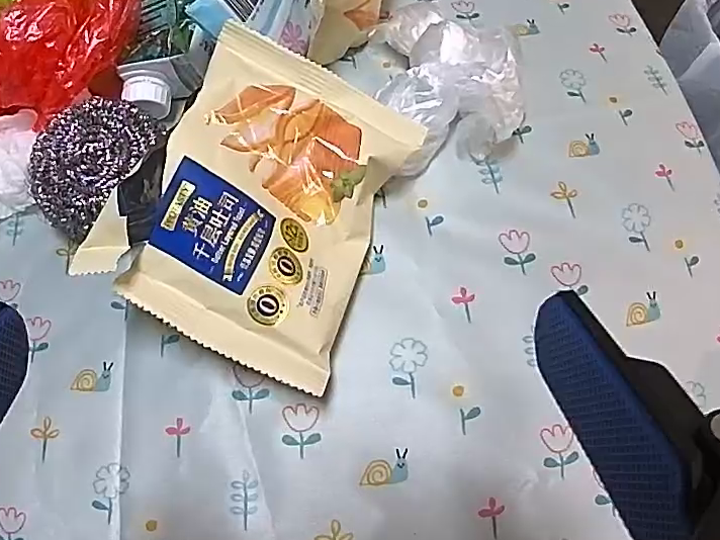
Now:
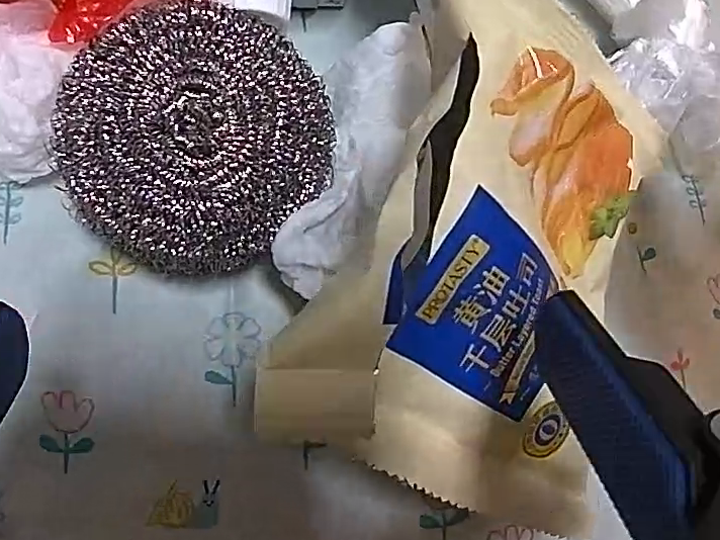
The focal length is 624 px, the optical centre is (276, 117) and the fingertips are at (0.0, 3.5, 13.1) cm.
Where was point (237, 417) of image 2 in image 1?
[128, 323]
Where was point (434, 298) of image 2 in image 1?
[169, 216]
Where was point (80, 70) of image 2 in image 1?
[40, 142]
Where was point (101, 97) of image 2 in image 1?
[49, 154]
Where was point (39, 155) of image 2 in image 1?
[28, 192]
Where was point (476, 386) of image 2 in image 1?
[204, 268]
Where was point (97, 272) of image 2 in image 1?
[60, 255]
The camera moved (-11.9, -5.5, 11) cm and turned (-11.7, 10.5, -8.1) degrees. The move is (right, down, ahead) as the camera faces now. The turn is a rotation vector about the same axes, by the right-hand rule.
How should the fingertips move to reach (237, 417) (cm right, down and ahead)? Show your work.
Match in image 1: (128, 323)
Lens distortion: noticeable, but triangulation still works here
Corrected for the turn = (128, 323) rotated by (11.7, -10.5, 8.1) degrees = (-10, 166)
Parallax in y = 166 − 417 = -251 px
Pixels from centre = 166 − 117 = 49 px
Depth = (focal length × move down − pixels from centre × move ahead) ÷ parallax = (624 × (-5.5) − 49 × 11) ÷ (-251) = (-3432 − 539) ÷ (-251) = -3971 ÷ (-251) = 15.8 cm
Right of the camera ≈ -1.1 cm
Down from the camera ≈ 8.3 cm
Offset = (right, down, depth) − fingertips = (-1.1, 8.3, 15.8) − (0.0, 3.5, 13.1) = (-1.1, 4.8, 2.7) cm
If I closed now, would that point be between the fingertips? no
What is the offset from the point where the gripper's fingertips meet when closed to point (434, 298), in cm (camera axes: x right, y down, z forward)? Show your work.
Match in image 1: (169, 216)
Lens distortion: small
Corrected for the turn = (169, 216) rotated by (11.7, -10.5, 8.1) degrees = (43, 64)
Parallax in x = 43 − 434 = -391 px
Pixels from centre = 43 − 276 = -233 px
Depth = (focal length × move right − pixels from centre × move ahead) ÷ parallax = (624 × (-11.9) − (-233) × 11) ÷ (-391) = (-7425.6 − (-2563)) ÷ (-391) = -4862.6 ÷ (-391) = 12.4 cm
Right of the camera ≈ 3.4 cm
Down from the camera ≈ 3.8 cm
Offset = (right, down, depth) − fingertips = (3.4, 3.8, 12.4) − (0.0, 3.5, 13.1) = (3.4, 0.3, -0.7) cm
If I closed now, would that point be between the fingertips? maybe
